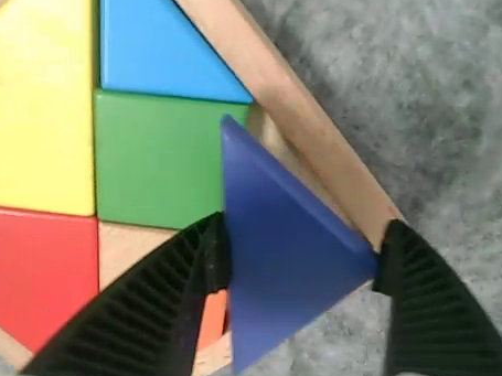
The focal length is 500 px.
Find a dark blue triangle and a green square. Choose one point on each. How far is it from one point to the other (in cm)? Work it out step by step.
Dark blue triangle: pixel (284, 242), depth ≈ 11.9 cm
Green square: pixel (157, 159), depth ≈ 12.1 cm
Difference across the image ≈ 3.7 cm
Depth difference = 12.1 − 11.9 = 0.2 cm
Straight-line distance = √(difference across the image² + depth difference²) = √(3.7² + 0.2²) = 3.7 cm
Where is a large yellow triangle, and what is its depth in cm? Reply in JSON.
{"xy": [9, 109], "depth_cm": 11.9}
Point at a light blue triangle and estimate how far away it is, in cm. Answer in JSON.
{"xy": [152, 21], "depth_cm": 10.8}
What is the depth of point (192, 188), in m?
0.124
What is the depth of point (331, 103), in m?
0.126
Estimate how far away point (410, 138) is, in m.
0.130
